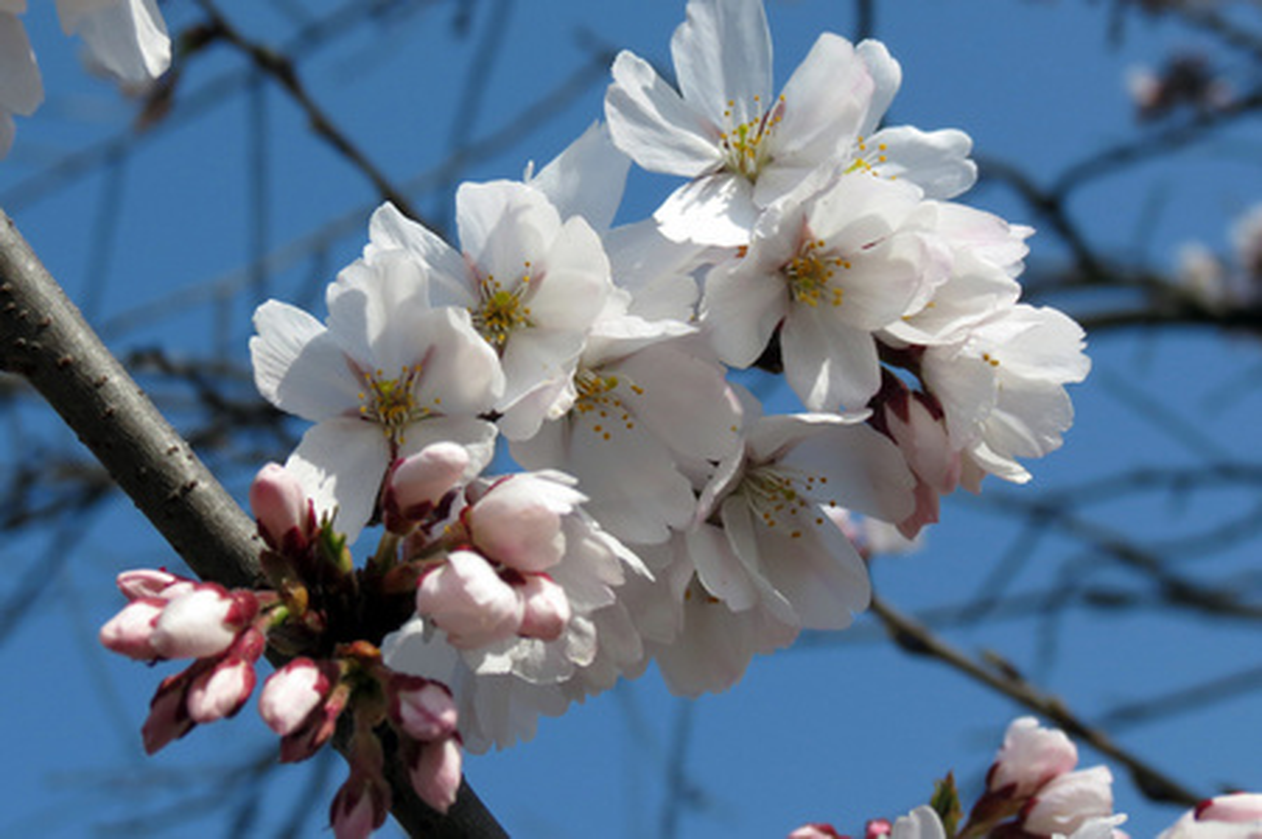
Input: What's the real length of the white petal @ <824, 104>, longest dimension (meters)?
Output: 0.019 metres
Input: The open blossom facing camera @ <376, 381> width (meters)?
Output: 0.037 metres
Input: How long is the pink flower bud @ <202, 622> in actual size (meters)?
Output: 0.013 metres
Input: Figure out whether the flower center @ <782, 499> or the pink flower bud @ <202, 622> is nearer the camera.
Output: the pink flower bud
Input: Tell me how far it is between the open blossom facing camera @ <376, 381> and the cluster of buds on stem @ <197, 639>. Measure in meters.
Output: 0.051 metres
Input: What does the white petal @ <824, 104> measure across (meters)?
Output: 0.012 metres
